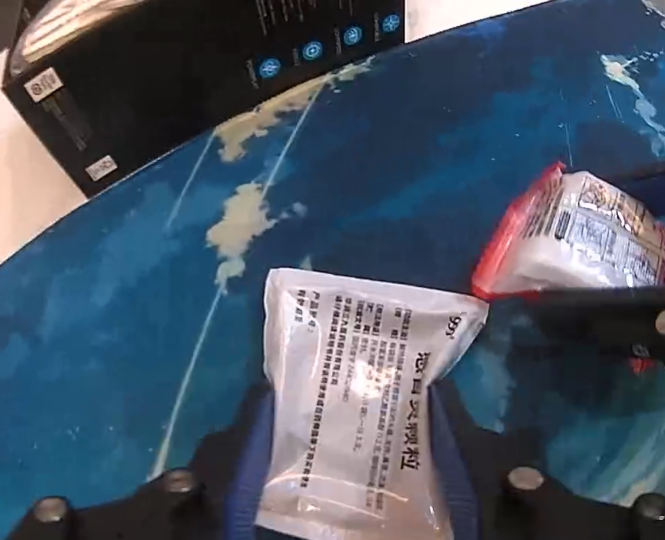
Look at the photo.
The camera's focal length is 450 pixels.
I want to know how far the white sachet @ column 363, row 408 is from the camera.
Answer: Roughly 12.2 cm.
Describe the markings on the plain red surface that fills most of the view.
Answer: The surface is not plain red; it is blue with pale cream patches and thin light streaks.
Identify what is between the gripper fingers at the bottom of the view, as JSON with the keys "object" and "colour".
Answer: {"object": "printed sachet", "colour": "white"}
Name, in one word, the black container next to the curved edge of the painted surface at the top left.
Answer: Box
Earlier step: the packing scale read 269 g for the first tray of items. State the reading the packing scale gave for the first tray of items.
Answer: The packing scale read 269 g for the first tray.
